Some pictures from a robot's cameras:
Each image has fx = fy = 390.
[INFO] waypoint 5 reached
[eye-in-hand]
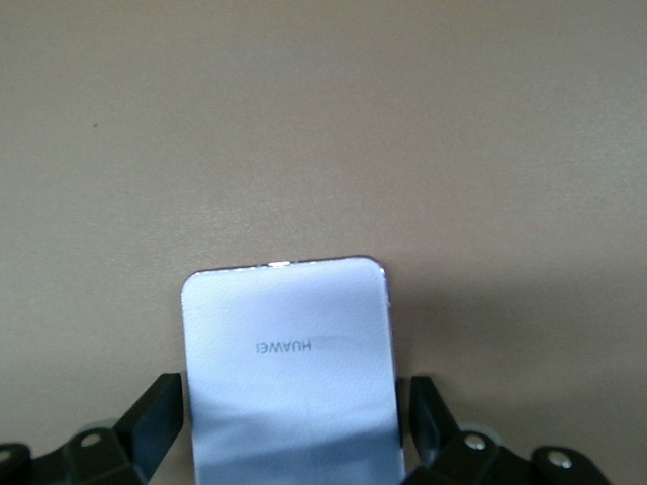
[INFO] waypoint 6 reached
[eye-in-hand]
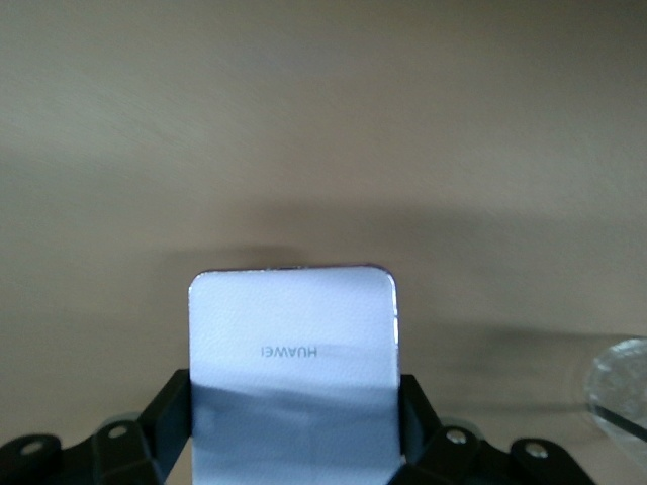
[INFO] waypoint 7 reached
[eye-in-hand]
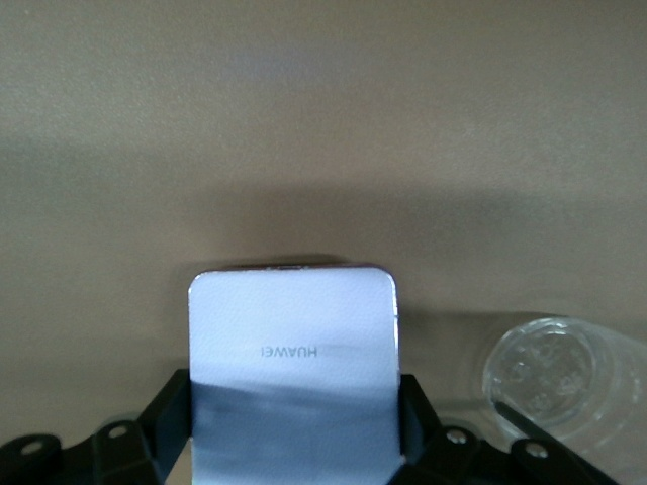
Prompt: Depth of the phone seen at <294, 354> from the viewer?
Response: 136mm.

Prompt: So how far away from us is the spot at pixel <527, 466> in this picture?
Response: 94mm.

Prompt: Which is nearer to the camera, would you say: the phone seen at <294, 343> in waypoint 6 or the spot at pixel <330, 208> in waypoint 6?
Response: The phone seen at <294, 343> in waypoint 6.

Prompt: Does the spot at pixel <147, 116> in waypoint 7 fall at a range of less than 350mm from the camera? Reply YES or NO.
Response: YES.

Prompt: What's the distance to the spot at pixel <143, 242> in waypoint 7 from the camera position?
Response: 152mm.

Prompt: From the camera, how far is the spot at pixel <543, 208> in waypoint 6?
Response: 202mm.

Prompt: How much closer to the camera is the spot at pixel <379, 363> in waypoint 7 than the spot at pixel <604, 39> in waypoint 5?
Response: 24mm.

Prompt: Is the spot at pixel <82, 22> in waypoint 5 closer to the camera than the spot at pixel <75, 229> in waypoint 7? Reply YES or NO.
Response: NO.

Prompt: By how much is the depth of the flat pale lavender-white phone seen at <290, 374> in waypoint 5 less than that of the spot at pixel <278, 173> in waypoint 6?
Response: 48mm.

